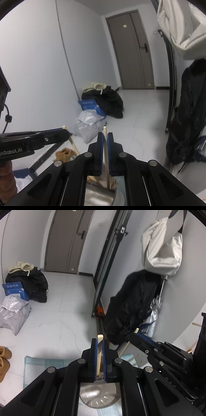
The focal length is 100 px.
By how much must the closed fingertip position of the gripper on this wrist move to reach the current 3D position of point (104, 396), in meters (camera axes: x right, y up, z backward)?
(0.012, -0.145, -0.032)

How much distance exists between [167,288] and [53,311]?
43.65 inches

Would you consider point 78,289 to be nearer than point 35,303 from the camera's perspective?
No

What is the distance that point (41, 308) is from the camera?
1.018 meters

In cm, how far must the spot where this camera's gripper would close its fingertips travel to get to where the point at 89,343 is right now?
80.1

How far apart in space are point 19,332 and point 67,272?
187.1cm

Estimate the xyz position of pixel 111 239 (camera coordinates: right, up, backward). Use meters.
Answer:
(0.162, 1.372, -1.427)

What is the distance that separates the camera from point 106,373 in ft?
0.199

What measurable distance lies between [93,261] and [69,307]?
4.796 feet

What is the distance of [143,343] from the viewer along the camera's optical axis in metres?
0.133

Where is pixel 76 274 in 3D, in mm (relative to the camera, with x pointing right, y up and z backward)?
(-633, 928, -2170)

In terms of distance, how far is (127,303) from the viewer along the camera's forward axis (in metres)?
0.421

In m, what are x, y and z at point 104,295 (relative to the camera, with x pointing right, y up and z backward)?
(0.018, 0.227, -1.256)

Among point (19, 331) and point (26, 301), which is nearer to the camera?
point (19, 331)

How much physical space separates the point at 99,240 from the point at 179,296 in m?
2.130

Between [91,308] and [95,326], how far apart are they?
1.022 ft

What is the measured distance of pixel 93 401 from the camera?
0.146 meters

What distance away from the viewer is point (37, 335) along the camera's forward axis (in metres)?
0.745

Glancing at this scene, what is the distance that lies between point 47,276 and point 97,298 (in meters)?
1.460

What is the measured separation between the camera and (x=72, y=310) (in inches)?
45.40

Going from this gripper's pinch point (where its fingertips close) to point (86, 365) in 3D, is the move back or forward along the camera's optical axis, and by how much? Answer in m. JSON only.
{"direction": "back", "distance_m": 0.063}

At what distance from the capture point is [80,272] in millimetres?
2205

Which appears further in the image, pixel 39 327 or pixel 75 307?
pixel 75 307

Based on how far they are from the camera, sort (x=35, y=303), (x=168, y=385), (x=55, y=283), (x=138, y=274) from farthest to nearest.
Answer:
(x=55, y=283)
(x=35, y=303)
(x=138, y=274)
(x=168, y=385)

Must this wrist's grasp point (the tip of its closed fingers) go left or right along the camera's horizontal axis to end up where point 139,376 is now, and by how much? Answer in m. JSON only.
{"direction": "right", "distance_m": 0.033}

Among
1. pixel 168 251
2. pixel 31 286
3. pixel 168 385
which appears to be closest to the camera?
pixel 168 385

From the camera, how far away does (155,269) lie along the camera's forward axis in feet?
1.021
